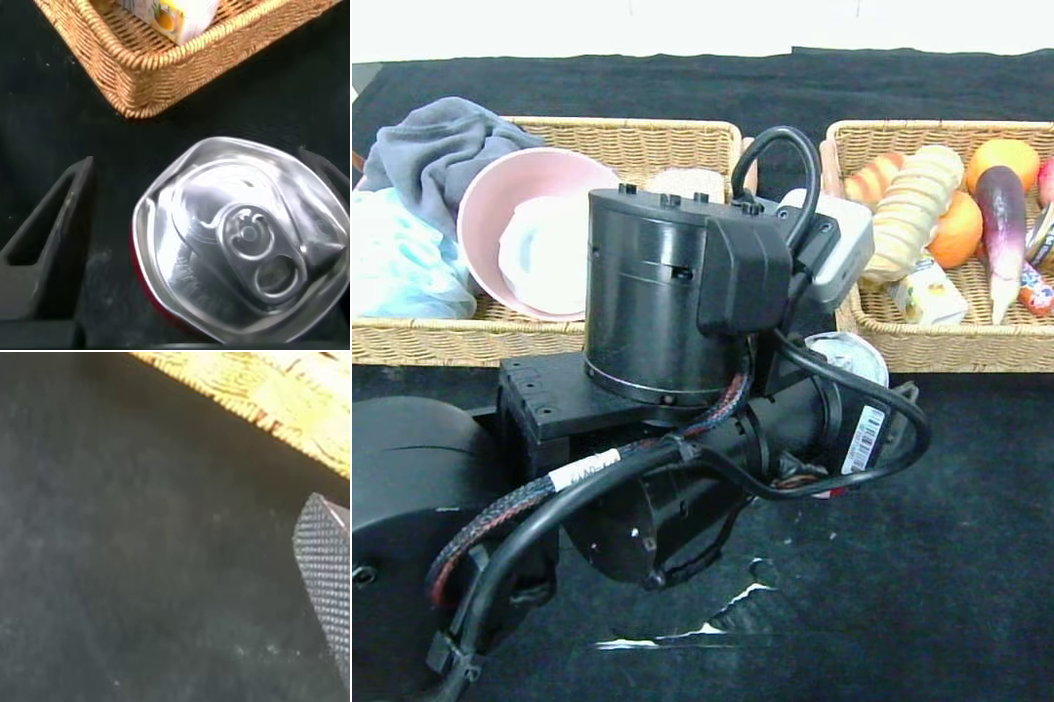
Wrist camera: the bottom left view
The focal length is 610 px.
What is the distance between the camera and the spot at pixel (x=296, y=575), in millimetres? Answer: ~270 millimetres.
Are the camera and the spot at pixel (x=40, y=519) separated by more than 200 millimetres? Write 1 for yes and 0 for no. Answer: 1
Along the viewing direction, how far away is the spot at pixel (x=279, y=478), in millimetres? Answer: ~280 millimetres.
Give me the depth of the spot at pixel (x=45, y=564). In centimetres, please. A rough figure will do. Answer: ~27 centimetres.
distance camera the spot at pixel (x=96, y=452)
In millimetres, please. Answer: ~285 millimetres.
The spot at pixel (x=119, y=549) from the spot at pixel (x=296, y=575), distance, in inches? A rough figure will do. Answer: ~3 inches.
